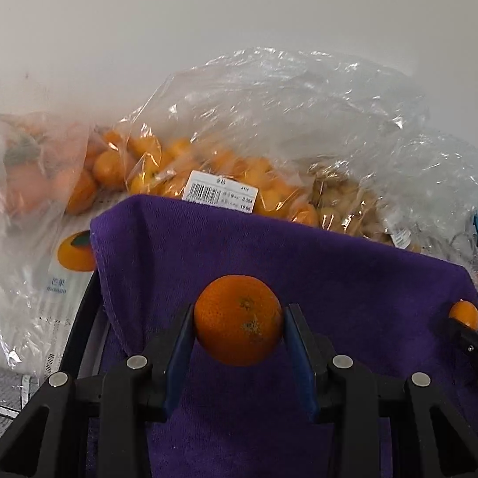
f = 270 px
Would you mind estimating how wide the big orange @ (237, 310) is? (in inches) Just the number.
Answer: 1.4
Give the 3D distance separating the purple cloth @ (239, 441) and the big orange @ (237, 310). (in inches) Just the number.
Answer: 3.3
